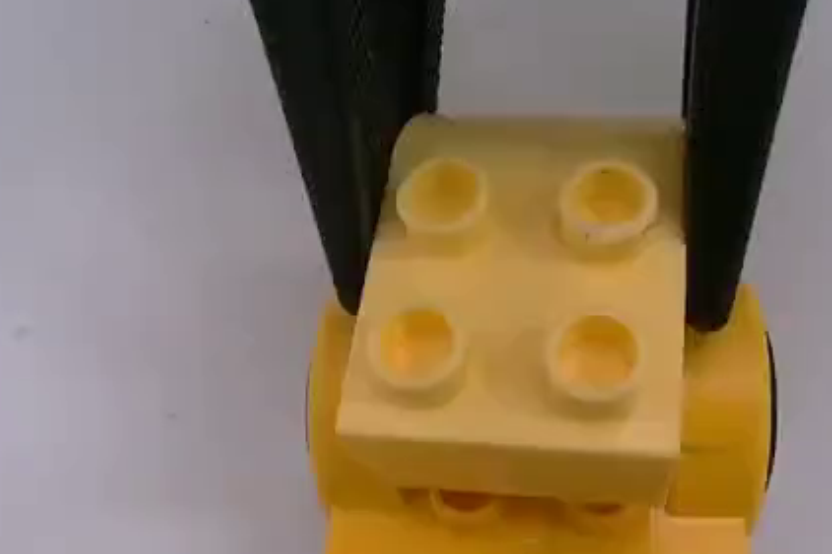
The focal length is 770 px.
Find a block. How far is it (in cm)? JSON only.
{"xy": [513, 367], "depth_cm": 7.6}
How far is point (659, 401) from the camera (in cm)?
7.5
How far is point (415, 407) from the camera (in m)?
0.07
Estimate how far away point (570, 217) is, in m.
0.08
